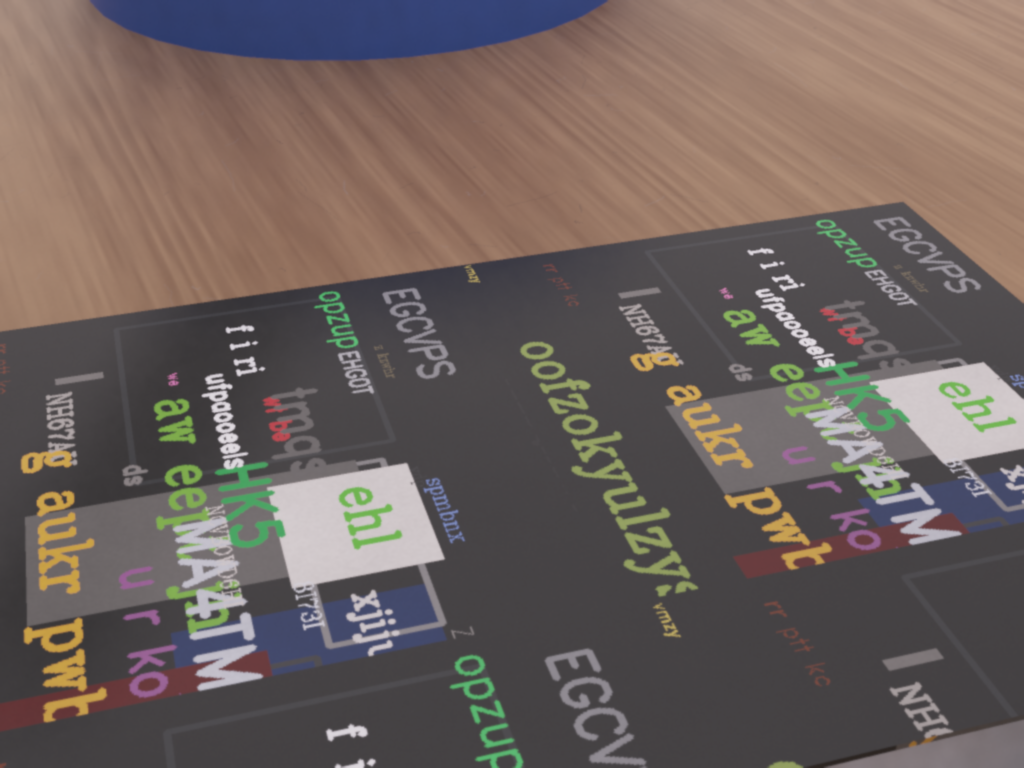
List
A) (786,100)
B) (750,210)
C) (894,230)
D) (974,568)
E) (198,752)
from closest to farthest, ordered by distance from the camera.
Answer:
(198,752) < (974,568) < (894,230) < (750,210) < (786,100)

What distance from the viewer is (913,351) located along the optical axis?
0.905 ft

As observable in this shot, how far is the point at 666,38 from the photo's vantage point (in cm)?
46.3

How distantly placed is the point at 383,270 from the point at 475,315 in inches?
2.11

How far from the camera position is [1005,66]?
44.1 cm

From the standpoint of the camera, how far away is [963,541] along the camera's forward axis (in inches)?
8.99

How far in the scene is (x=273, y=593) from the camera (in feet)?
0.719

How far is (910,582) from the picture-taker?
22.0cm

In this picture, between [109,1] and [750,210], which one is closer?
[750,210]

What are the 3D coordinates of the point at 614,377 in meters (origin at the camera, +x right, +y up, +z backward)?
(0.019, 0.001, -0.269)

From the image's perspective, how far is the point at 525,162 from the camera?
0.385m

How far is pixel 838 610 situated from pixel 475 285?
113 millimetres

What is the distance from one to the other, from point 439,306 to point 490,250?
0.055m

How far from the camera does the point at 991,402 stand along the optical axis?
0.857 ft

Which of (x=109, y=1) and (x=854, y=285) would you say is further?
(x=109, y=1)

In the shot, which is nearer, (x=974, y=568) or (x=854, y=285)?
(x=974, y=568)

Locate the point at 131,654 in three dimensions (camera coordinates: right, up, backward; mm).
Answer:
(-54, -39, -208)

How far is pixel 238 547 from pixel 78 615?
0.026m

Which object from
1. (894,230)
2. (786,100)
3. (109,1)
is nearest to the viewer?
(894,230)

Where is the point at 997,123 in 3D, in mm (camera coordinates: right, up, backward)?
(134, 72, -404)

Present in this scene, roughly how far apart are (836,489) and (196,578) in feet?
0.340

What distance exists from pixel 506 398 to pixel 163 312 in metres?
0.075

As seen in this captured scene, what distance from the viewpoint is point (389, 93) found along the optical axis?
426 mm
